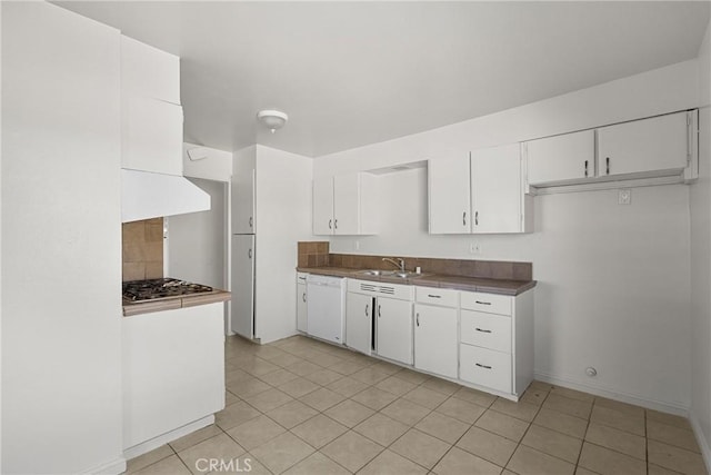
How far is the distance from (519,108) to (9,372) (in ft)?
12.0

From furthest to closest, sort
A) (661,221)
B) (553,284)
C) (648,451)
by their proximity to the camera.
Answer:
(553,284) > (661,221) > (648,451)

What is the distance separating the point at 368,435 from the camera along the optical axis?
2.12 m

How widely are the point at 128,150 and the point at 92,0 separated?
0.70m

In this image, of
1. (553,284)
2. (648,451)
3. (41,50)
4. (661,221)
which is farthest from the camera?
(553,284)

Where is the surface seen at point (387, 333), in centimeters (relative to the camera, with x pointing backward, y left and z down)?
(-330, -32, 97)

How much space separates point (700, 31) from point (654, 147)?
0.66 metres

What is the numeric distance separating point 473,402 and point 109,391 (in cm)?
244

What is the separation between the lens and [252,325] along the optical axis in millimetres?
3918

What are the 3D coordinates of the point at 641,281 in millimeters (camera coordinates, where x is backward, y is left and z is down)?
(-2438, -2154, 335)

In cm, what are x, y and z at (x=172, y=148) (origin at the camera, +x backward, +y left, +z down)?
(-201, 114, -55)

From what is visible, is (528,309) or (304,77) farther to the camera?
(528,309)

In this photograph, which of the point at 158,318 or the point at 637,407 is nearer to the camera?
the point at 158,318

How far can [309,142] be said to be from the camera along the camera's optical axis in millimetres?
3848

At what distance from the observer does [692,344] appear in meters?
2.22

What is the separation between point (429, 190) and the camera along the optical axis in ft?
10.8

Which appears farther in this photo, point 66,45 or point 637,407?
point 637,407

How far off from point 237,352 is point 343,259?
176 cm

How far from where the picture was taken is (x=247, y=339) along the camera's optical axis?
4.11 m

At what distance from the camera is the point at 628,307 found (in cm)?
250

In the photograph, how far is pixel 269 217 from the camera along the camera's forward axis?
400 cm

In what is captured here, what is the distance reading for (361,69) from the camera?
2.19 m

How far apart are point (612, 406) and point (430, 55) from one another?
286cm
